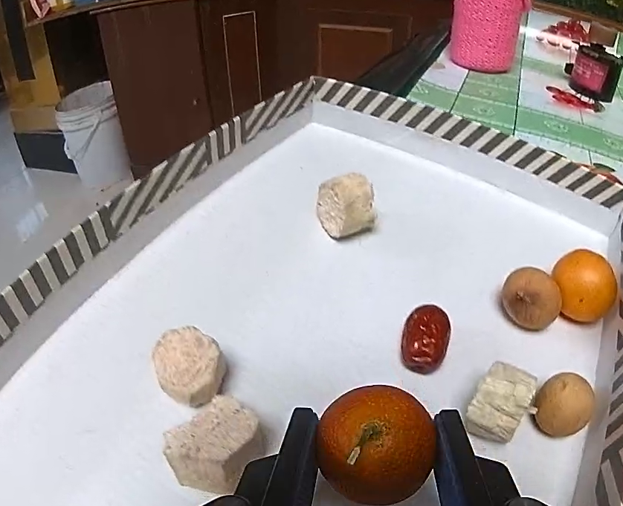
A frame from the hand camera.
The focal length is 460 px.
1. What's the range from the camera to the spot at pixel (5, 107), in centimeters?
286.1 cm
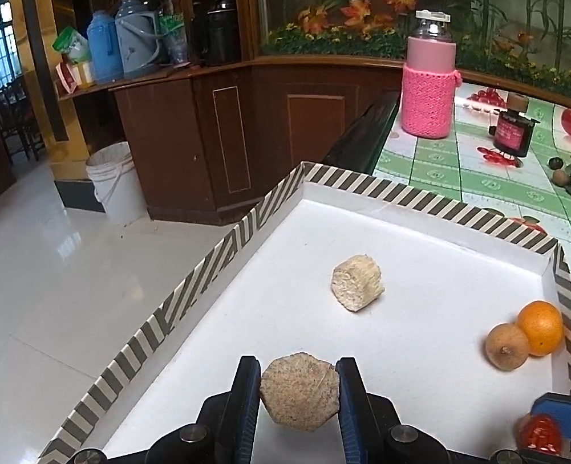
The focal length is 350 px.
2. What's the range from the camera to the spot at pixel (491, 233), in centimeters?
24.4 cm
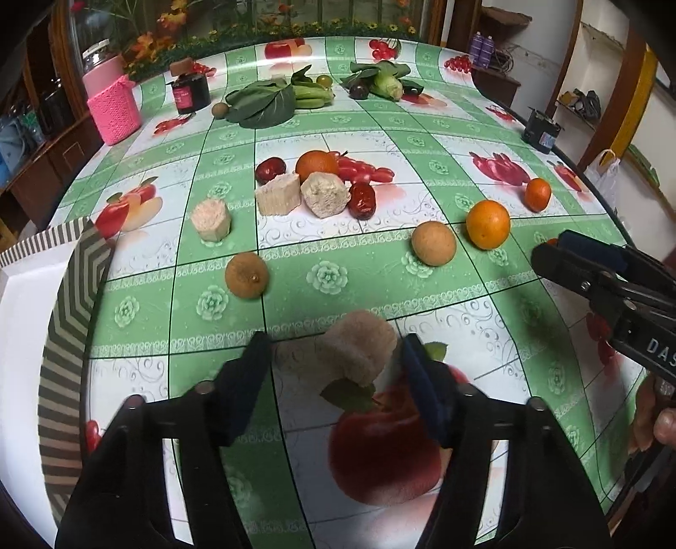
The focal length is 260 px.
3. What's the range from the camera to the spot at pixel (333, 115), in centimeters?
26.7 cm
